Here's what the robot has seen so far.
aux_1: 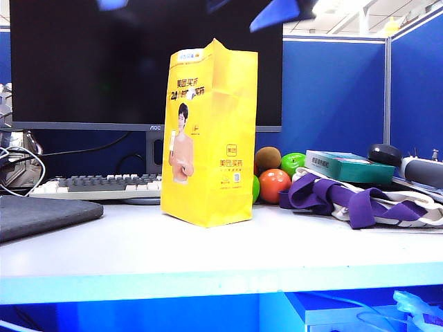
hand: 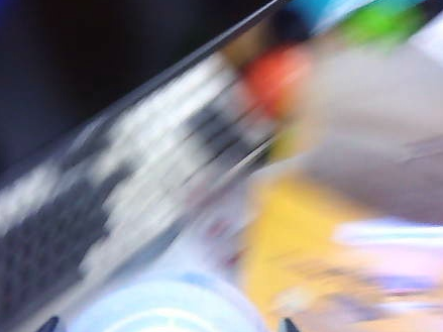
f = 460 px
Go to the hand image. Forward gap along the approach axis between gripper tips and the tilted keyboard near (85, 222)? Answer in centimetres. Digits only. 30.5
